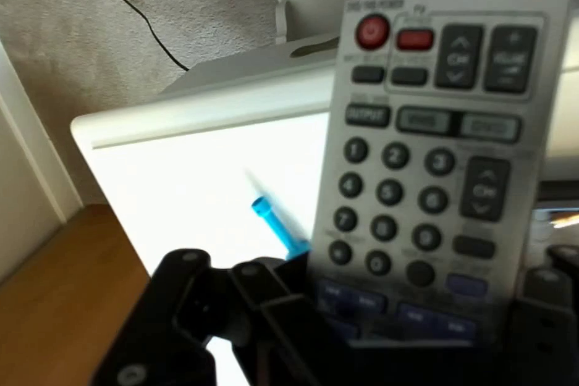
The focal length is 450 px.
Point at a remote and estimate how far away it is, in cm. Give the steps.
Pixel: (450, 54)
Edges: (326, 141), (539, 172)
Size in pixels = √((539 - 326)² + (172 - 141)²) = 215 px
True size ≈ 4.8 cm
Distance = focal length · true size / size in pixels = 450 · 4.8 / 215 = 10.0 cm
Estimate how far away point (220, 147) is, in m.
0.314
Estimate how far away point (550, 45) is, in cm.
9.0
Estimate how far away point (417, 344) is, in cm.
9.8
